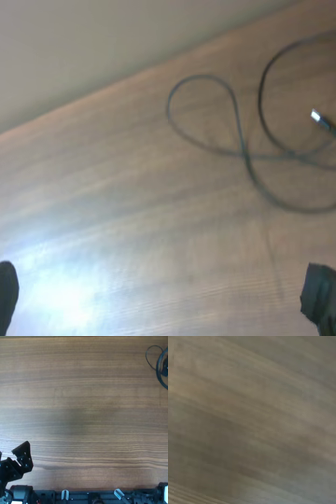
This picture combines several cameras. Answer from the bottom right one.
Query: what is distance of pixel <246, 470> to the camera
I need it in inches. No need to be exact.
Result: about 19 in
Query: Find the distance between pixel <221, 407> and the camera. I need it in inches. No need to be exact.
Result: about 20 in
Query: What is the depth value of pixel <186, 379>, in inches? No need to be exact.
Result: about 19 in
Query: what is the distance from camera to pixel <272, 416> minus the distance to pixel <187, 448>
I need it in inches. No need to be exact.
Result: about 5 in
